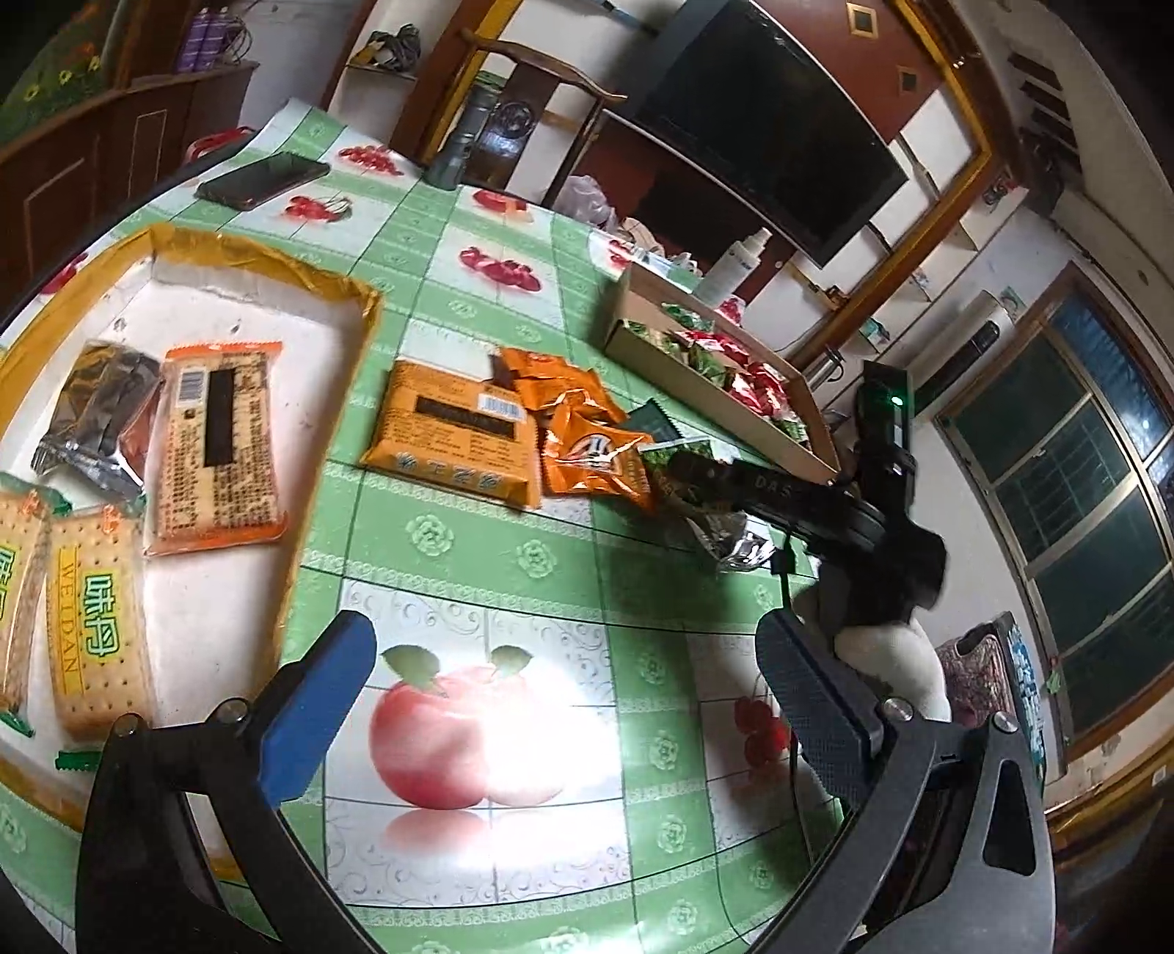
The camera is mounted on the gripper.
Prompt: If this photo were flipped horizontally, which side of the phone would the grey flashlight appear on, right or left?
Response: Left

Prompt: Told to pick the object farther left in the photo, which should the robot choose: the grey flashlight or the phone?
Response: The phone

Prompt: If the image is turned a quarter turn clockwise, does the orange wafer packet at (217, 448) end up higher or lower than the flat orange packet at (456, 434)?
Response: Higher

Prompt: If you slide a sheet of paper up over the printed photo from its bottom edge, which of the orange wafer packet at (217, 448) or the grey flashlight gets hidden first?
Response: The orange wafer packet

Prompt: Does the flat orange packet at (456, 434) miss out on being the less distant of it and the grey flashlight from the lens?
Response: No

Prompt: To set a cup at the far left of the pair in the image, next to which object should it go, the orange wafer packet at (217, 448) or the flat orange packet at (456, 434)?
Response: The orange wafer packet

